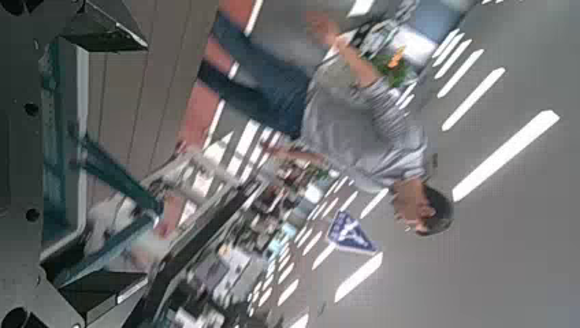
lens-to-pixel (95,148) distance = 30.0cm.
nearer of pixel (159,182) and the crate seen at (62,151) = The crate seen at (62,151).
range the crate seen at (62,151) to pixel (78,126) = 5.1cm.
